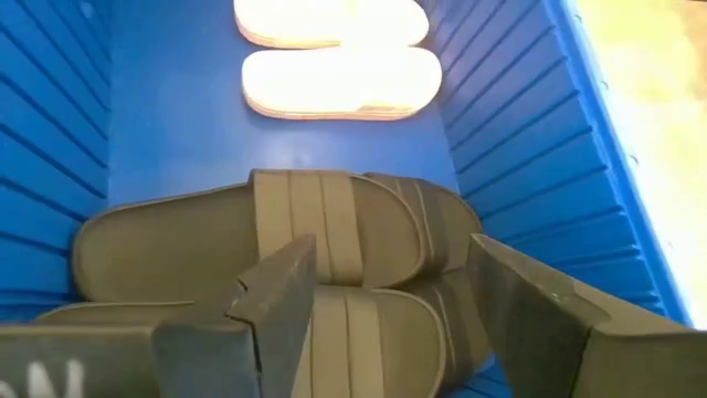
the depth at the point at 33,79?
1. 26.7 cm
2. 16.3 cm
1
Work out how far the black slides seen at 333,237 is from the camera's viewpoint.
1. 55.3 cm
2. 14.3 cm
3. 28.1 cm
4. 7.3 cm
3
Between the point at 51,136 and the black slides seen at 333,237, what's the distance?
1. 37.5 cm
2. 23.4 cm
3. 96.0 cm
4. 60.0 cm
2
